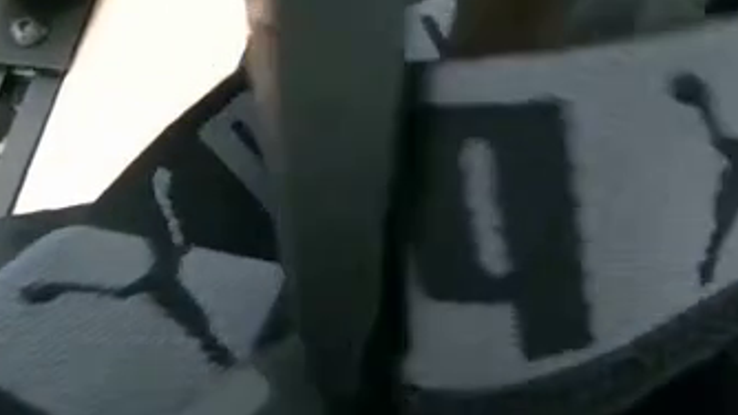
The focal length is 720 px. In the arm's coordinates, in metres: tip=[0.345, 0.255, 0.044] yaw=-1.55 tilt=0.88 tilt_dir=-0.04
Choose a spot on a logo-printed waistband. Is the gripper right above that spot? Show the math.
Logo-printed waistband: at (679, 204)
Where the gripper would land: (532, 307)
Offset right in the picture ≈ 0.006 m
Offset up in the picture ≈ -0.007 m, ignoring height (the point only appears above the landing spot because of the viewpoint)
Picture right, in the arm's axes = (cos(yaw), sin(yaw)) = (cos(-1.55), sin(-1.55)) = (0.021, -1.000)
Picture up, in the arm's axes = (-sin(yaw), cos(yaw)) = (1.000, 0.021)
Move = offset right × picture right + offset up × picture up = 0.006 × (0.021, -1.000) + (-0.007) × (1.000, 0.021) = (-0.007, -0.006) m
Goal = tip + move = (0.345, 0.255) + (-0.007, -0.006) = (0.338, 0.249) m
Length of the move = √((-0.007)² + (-0.006)²) = 0.009 m
Lined up (within 0.02 m)? 0.009 < 0.02, so yes
